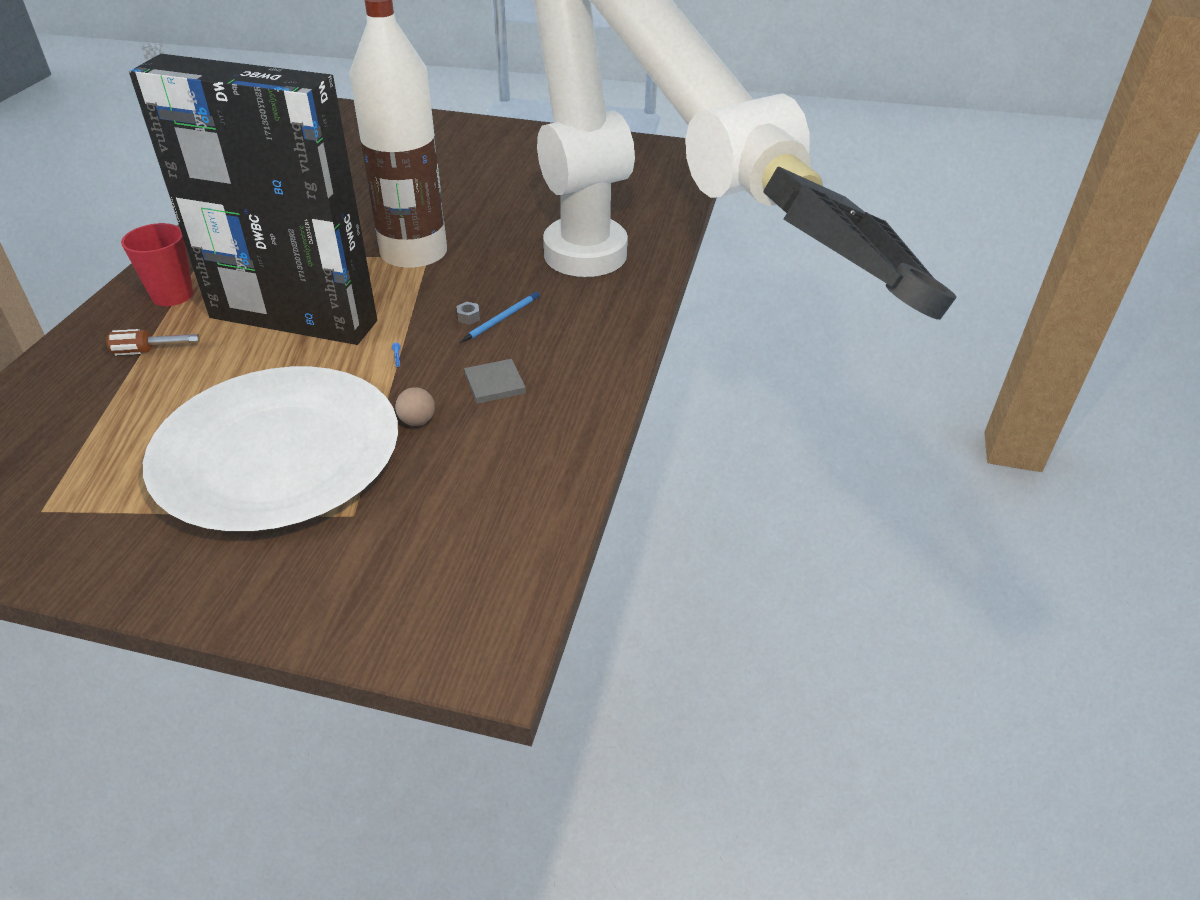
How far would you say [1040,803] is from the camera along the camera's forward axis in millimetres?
1471

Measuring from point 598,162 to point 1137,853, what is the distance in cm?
130.6

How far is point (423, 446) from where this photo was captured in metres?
0.93

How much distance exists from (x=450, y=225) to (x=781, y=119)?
0.54 meters

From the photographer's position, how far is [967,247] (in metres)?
2.76

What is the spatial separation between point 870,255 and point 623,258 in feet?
1.72

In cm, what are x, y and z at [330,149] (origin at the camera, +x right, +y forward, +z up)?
(-26.9, 92.1, 30.0)

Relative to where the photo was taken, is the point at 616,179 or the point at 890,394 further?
the point at 890,394

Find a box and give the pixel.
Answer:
(261, 193)

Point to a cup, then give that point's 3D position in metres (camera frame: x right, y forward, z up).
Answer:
(160, 264), at (-0.509, 1.068, 0.215)

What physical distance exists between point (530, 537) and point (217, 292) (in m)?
0.51

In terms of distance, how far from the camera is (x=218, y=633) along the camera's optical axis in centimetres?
76.1

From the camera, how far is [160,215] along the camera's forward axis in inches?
112.26

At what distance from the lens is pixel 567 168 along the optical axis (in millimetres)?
1067

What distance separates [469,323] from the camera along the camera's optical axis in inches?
42.93

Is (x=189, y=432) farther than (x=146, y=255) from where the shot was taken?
No

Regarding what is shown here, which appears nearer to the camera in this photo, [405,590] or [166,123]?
[405,590]

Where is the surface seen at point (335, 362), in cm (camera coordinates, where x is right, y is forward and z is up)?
(-29.6, 103.3, 9.8)

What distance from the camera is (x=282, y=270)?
1014 mm
